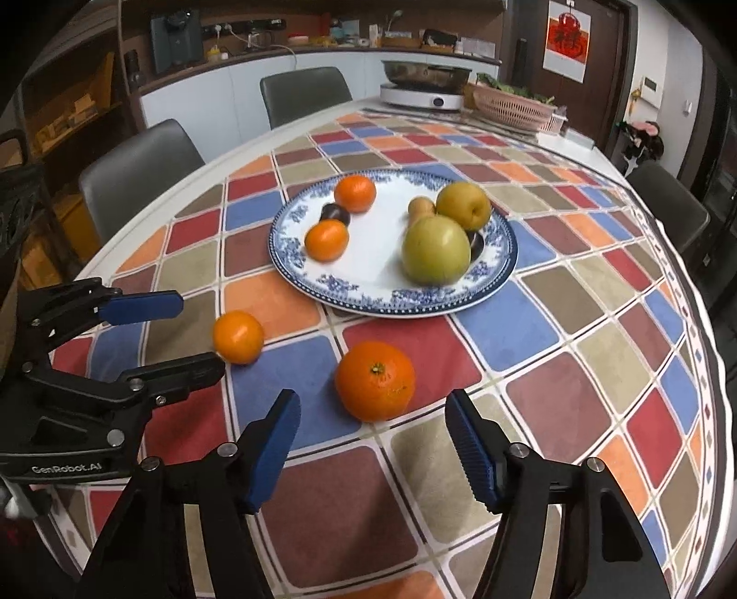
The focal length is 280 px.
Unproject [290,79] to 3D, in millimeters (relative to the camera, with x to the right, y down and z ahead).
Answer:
(-267, -772, 648)

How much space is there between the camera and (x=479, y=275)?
0.654ft

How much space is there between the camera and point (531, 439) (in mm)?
135

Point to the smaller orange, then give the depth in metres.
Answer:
[237,336], 0.151 metres

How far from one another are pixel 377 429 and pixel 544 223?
0.941 feet

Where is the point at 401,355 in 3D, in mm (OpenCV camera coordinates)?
(14, 19, 141)

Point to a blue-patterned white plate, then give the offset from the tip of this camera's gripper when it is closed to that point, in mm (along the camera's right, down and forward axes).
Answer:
[369, 281], offset (-4, -63, 74)

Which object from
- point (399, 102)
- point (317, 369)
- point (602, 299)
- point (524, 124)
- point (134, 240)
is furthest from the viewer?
point (399, 102)

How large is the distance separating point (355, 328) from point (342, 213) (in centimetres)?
10.5

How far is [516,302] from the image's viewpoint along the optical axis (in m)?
0.20

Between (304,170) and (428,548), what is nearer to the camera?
(428,548)

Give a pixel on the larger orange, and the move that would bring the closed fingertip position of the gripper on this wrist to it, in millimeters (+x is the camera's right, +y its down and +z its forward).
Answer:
[374,381], offset (0, -7, -1)

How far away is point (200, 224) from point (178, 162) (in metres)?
0.59

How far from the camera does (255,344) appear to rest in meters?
0.16

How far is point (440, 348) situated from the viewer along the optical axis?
0.17 metres

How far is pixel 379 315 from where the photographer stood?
0.17 metres

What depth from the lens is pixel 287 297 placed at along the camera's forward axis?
0.20m

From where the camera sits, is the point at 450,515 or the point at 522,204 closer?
the point at 450,515

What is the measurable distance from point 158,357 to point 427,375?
192 mm

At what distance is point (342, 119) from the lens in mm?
536
